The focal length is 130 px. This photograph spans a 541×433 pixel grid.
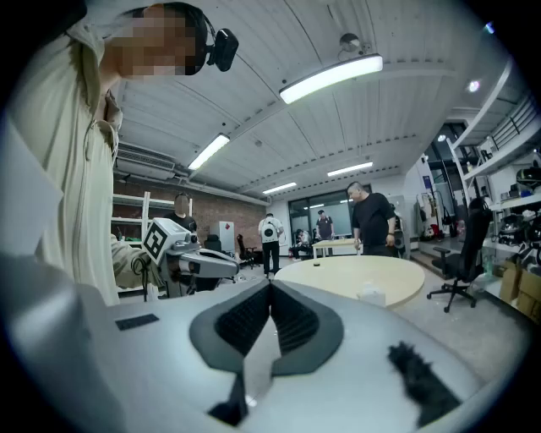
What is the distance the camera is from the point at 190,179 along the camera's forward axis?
312.4cm

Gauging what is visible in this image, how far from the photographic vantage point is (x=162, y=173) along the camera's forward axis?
7.800 ft

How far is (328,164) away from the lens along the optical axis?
2940 millimetres

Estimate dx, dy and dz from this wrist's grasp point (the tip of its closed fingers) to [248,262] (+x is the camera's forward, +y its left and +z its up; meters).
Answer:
(4.057, 0.773, -1.496)

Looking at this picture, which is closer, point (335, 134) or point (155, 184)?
point (335, 134)

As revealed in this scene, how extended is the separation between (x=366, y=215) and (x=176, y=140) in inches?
130.24

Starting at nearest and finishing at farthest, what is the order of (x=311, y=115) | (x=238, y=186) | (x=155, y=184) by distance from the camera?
(x=311, y=115), (x=155, y=184), (x=238, y=186)

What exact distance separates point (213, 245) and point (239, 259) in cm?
134.8

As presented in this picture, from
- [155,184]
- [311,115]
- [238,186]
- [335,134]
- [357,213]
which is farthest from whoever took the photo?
[238,186]

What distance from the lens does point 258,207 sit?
5.426m

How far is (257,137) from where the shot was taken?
7.260ft

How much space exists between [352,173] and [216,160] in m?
4.208

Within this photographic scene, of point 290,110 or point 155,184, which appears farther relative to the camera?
point 155,184

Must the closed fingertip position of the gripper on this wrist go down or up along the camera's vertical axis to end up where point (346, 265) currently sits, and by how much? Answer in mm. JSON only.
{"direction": "down", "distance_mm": 331}

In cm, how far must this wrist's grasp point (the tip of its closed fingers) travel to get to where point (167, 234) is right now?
18.4

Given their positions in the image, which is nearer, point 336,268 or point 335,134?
point 336,268

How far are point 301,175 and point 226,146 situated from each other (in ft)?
8.237

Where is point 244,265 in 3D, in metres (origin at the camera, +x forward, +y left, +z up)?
(4.065, 0.908, -1.607)

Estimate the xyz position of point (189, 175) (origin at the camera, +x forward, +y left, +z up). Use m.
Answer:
(2.929, 2.159, 1.097)

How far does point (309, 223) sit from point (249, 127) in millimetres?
4090

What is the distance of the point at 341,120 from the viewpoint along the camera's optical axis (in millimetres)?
1770

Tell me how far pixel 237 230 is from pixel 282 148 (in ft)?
10.046

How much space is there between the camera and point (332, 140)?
92.12 inches

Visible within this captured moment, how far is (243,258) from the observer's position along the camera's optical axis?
3816mm

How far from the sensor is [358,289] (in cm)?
51.0

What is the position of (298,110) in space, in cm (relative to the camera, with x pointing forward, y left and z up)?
(163.7, -42.3, 168.0)

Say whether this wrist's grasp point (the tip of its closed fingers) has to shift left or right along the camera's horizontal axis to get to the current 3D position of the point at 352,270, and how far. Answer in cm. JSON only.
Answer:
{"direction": "right", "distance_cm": 58.2}
